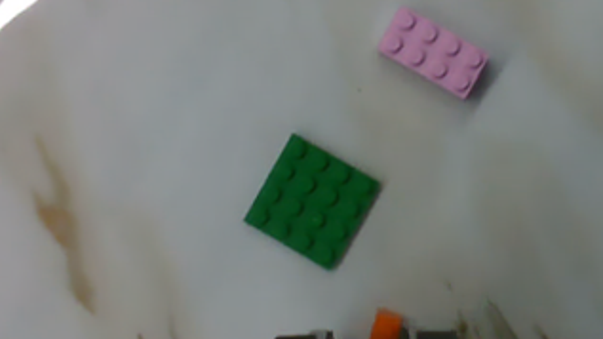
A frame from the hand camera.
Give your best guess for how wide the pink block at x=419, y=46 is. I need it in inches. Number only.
0.6

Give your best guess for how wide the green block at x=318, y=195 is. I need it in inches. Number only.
1.2

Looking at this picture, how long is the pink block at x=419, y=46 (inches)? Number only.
1.2

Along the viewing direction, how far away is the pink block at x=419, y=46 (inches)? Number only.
10.3

